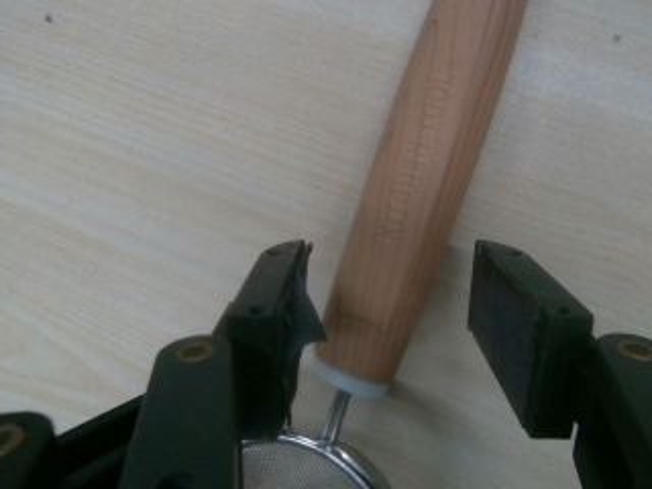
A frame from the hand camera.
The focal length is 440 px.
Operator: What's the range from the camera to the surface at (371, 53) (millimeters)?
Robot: Roughly 117 millimeters
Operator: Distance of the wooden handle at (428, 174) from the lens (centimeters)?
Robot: Roughly 10.7 centimeters
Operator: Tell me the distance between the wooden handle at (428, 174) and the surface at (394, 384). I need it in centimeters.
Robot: Roughly 6.5 centimeters
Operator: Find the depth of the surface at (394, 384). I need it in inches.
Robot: Roughly 5.2 inches
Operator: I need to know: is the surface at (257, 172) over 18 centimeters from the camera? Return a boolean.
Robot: False
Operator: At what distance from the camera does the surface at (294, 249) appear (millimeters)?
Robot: Roughly 95 millimeters
